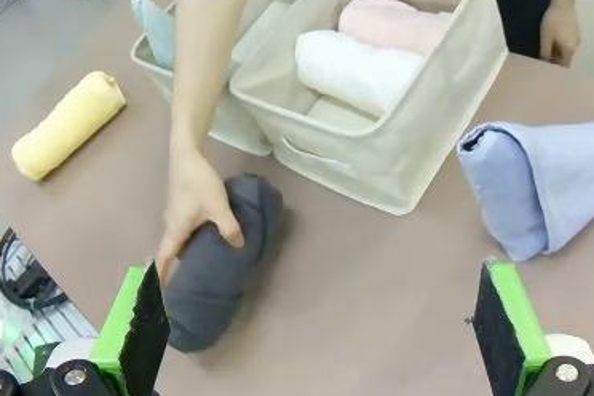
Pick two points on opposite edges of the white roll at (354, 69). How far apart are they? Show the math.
Physical span ~ 7.1 cm
Edge pixels: (346, 101), (361, 44)
Apparent span = sqrt((361 - 346)**2 + (101 - 44)**2) = 59 px
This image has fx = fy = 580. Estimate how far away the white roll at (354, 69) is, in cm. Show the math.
Distance = focal length * physical span / apparent span = 580 * 7.1 / 59 = 69.8 cm
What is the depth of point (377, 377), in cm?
53.8
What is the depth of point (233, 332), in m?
0.63
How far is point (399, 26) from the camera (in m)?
0.72
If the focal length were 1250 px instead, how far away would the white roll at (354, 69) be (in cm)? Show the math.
Distance = focal length * physical span / apparent span = 1250 * 7.1 / 59 = 150.4 cm
